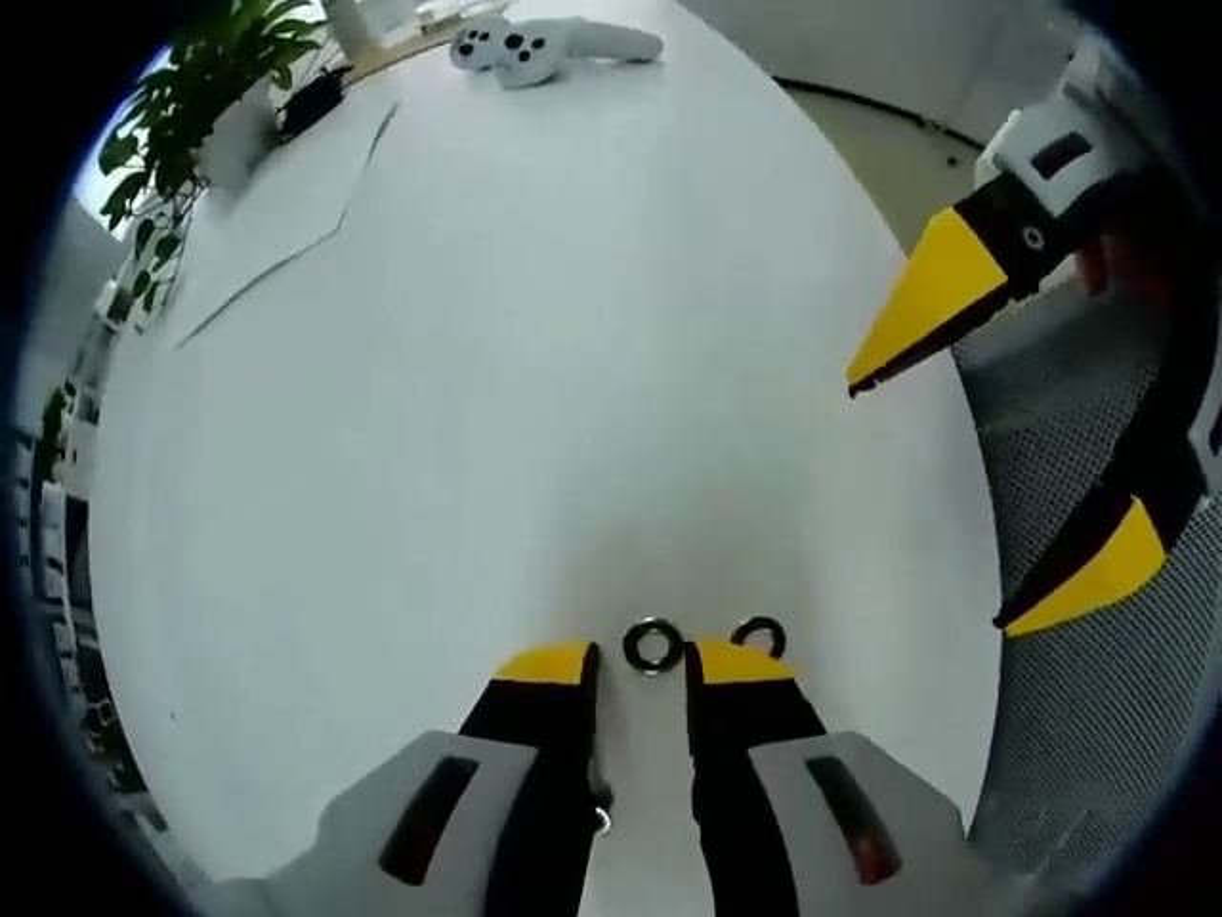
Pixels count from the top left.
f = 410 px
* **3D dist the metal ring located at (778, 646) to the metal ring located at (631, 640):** 5 centimeters.
